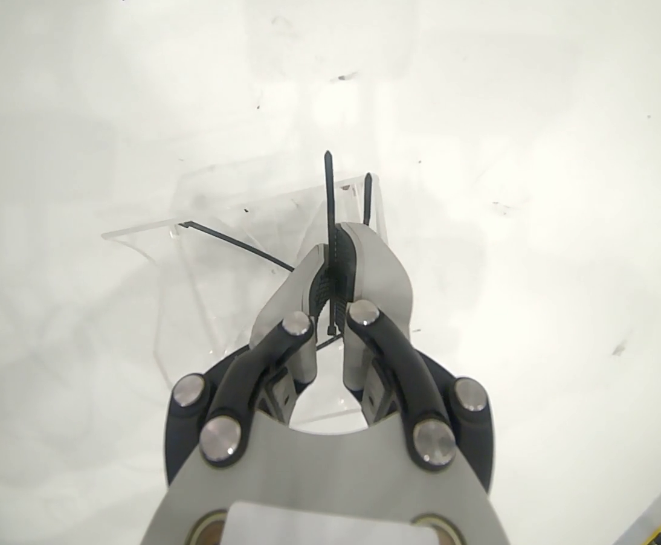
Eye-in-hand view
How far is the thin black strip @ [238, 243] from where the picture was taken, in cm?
about 12.8 cm
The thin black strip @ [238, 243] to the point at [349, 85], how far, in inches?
about 3.2 in
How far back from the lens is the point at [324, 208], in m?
about 0.127 m
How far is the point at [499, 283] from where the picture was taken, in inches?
about 5.9 in
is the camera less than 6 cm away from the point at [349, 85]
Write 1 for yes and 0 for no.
0
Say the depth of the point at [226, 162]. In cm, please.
about 11.6 cm
